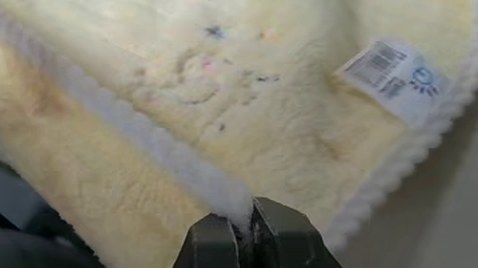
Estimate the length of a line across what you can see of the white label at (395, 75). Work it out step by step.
Actual size: about 2.6 cm
Endpoints: (362, 52), (437, 105)
Size in pixels = sqrt((437 - 362)^2 + (105 - 52)^2) = 92 px
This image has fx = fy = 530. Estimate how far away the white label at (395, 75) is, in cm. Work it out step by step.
Depth = focal length * actual size / size in pixels = 530 * 2.6 / 92 = 15.0 cm
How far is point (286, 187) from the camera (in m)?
0.130
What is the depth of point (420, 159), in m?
0.143
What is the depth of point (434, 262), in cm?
13.7
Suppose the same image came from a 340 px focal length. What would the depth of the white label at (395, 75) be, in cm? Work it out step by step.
Depth = focal length * actual size / size in pixels = 340 * 2.6 / 92 = 9.6 cm
